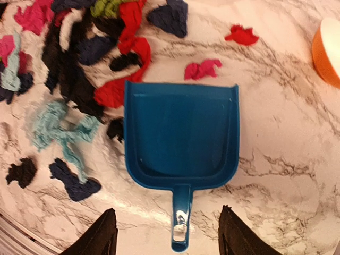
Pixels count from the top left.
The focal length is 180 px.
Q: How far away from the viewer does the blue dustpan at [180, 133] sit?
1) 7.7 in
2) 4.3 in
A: 1
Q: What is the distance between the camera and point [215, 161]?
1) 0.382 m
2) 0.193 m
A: 2
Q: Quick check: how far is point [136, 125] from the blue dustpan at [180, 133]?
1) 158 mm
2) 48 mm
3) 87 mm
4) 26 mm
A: 2
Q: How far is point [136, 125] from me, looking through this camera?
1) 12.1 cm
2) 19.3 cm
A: 2
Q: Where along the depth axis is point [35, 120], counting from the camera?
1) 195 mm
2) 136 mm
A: 1
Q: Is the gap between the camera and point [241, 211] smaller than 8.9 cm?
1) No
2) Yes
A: 1
